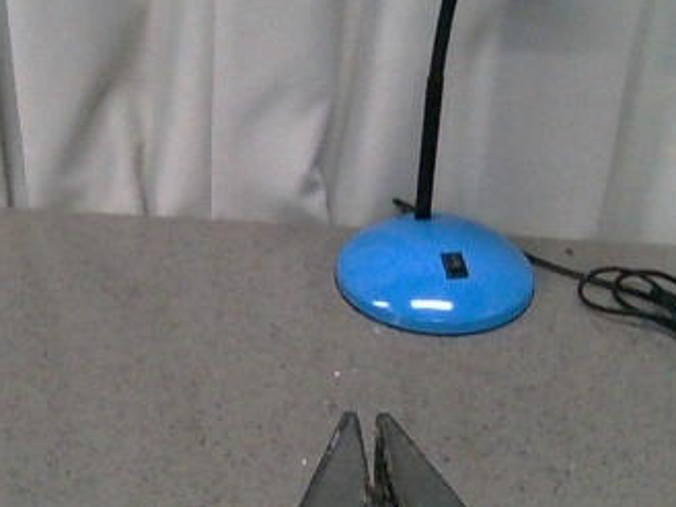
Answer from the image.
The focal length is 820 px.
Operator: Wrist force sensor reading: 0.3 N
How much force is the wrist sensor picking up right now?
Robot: 0.3 N
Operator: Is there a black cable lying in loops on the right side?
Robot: Yes, there is.
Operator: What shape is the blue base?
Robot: It is a round, shallow dome.
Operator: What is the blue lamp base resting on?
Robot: The blue lamp base is resting on a speckled grey-brown surface.
Operator: What's the camera depth reading for the blue desk lamp at column 442, row 274 (cm)? Just the number.
Robot: 55.5
